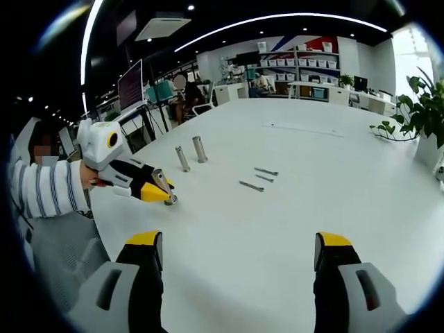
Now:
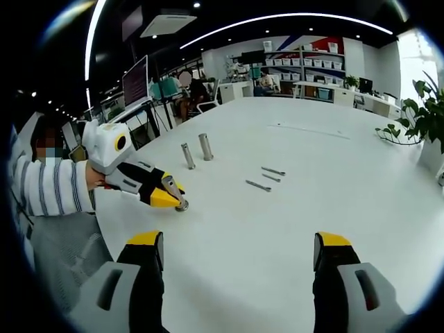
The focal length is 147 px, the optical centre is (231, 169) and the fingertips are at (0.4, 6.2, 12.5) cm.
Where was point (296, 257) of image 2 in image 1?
[291, 256]
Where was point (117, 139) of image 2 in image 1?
[109, 135]
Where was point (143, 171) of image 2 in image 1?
[134, 167]
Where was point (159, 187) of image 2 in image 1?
[150, 182]
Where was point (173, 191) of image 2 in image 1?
[162, 185]
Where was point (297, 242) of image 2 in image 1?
[292, 241]
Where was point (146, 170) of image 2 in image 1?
[137, 166]
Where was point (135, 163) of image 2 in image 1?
[127, 160]
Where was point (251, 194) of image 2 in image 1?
[245, 195]
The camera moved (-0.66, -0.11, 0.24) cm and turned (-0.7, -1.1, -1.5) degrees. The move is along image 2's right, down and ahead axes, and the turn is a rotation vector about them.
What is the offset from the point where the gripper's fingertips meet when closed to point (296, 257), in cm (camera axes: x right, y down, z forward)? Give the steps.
Same point in image 1: (291, 256)
Lens distortion: too large to triangulate
Depth ~ 14.1 cm
Right of the camera ~ 7.8 cm
Down from the camera ~ 10.6 cm
From the fingertips = (right, down, depth) - fingertips = (7.8, 10.6, 14.1) - (0.4, 6.2, 12.5) = (7.4, 4.4, 1.6) cm
Between the fingers? no
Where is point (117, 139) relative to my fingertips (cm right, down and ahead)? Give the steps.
Same point in image 1: (109, 135)
Lens distortion: too large to triangulate
Depth ~ 16.0 cm
Right of the camera ~ -16.2 cm
Down from the camera ~ -4.3 cm
From the fingertips = (right, down, depth) - fingertips = (-16.2, -4.3, 16.0) - (0.4, 6.2, 12.5) = (-16.6, -10.5, 3.5) cm
Between the fingers? no
